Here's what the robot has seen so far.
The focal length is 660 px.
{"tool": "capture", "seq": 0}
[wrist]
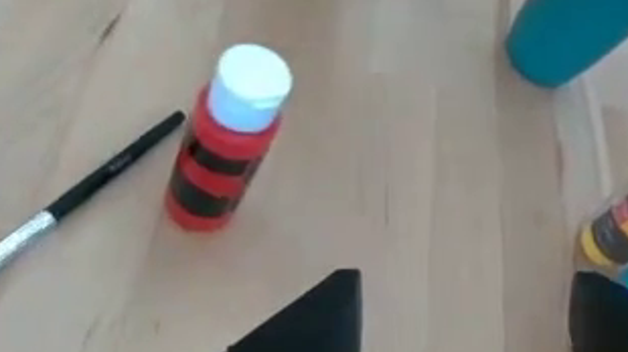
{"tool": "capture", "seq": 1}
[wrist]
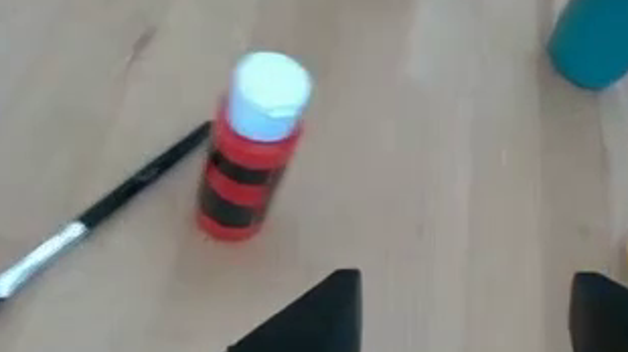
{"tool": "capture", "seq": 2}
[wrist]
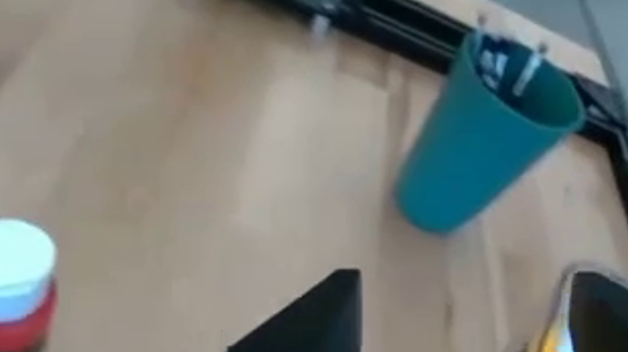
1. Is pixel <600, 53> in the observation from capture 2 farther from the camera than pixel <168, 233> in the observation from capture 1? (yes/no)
yes
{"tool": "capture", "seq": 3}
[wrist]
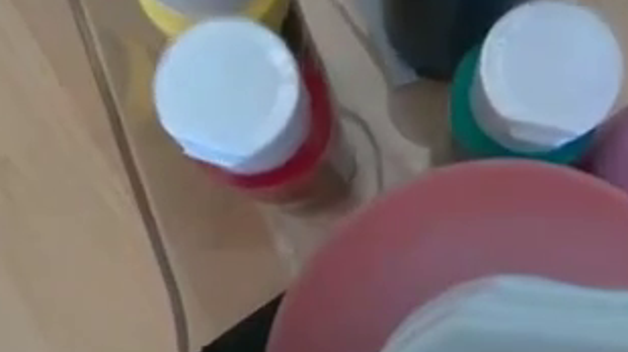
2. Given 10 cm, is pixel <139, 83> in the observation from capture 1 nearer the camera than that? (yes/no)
no
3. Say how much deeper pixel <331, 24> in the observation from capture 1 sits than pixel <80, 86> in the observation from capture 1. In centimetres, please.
around 6.9 cm
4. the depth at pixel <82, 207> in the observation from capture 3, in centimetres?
around 23.3 cm
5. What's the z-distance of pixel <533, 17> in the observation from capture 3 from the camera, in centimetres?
around 11.7 cm
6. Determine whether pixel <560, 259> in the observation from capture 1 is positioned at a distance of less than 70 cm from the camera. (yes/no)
yes
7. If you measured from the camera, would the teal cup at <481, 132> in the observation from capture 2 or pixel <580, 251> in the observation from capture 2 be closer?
the teal cup at <481, 132> in the observation from capture 2
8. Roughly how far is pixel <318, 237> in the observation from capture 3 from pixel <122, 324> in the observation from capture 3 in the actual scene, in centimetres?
around 7.0 cm
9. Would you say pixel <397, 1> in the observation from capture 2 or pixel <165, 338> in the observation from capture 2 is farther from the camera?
pixel <397, 1> in the observation from capture 2
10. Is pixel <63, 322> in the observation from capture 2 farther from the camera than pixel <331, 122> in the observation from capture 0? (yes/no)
no
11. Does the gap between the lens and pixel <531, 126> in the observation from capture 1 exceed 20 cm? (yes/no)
yes
